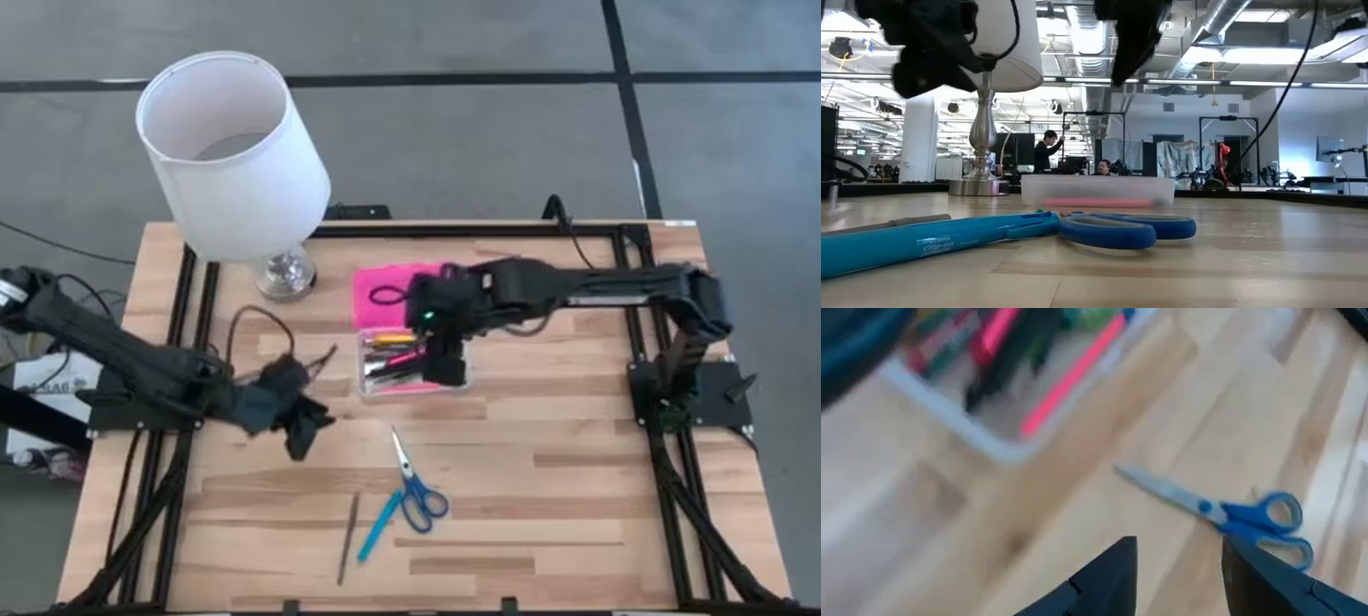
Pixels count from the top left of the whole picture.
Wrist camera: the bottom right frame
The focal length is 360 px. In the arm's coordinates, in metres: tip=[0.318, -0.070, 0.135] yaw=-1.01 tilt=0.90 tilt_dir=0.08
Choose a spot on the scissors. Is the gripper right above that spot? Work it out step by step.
Scissors: at (1236, 514)
Where the gripper would land: (1051, 602)
Offset right in the image ≈ 0.142 m
Offset up in the image ≈ 0.077 m
Image right, in the arm's axes = (cos(yaw), sin(yaw)) = (cos(-1.01), sin(-1.01)) = (0.532, -0.847)
Image up, in the arm's axes = (-sin(yaw), cos(yaw)) = (0.847, 0.532)
Move = offset right × image right + offset up × image up = 0.142 × (0.532, -0.847) + 0.077 × (0.847, 0.532) = (0.141, -0.079) m
Goal = tip + move = (0.318, -0.070) + (0.141, -0.079) = (0.459, -0.149) m
Distance to move = √(0.141² + (-0.079)²) = 0.162 m
Lined up (within 0.02 m)? 0.162 ≥ 0.02, so no
